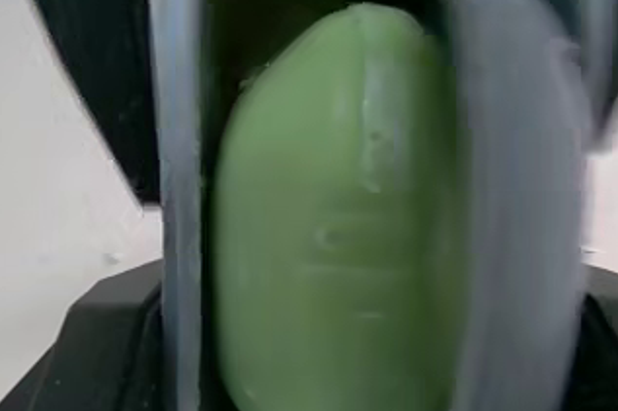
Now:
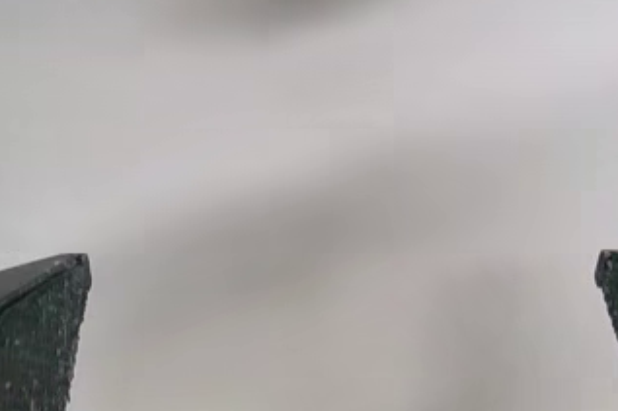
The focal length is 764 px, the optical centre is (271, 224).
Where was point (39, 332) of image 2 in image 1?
on the gripper
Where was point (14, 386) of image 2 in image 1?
on the gripper
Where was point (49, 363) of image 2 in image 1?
on the gripper
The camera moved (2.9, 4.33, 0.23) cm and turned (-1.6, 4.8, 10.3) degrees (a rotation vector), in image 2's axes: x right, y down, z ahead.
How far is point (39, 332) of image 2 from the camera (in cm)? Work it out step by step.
Same point in image 1: it moves with the camera, so can't triangulate
Depth ≈ 8.3 cm
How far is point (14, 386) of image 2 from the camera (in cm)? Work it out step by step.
Same point in image 1: it moves with the camera, so can't triangulate
Depth ≈ 7.5 cm
